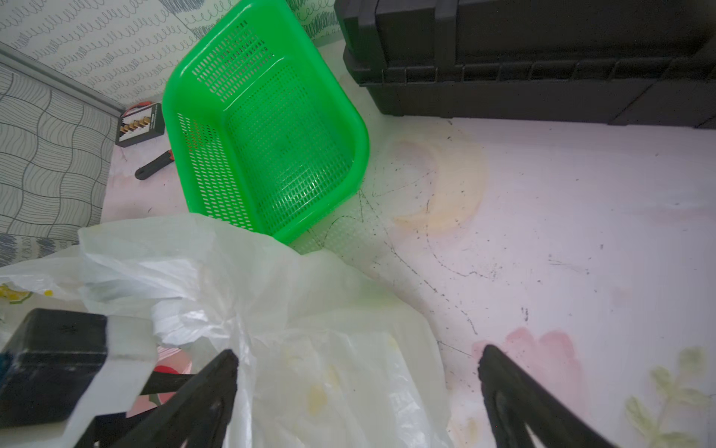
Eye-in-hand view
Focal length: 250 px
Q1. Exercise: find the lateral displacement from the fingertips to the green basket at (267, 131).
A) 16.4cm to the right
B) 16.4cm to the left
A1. B) 16.4cm to the left

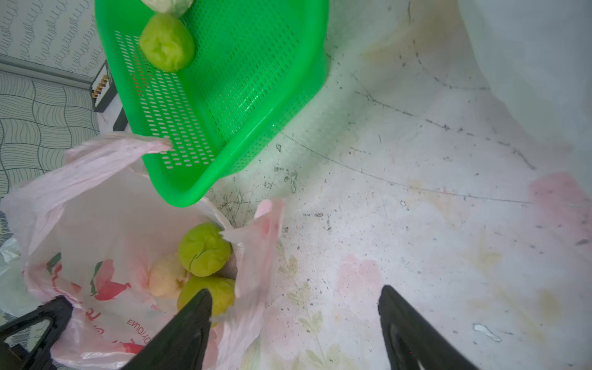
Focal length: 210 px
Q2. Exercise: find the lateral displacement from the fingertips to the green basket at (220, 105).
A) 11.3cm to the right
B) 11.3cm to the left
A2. B) 11.3cm to the left

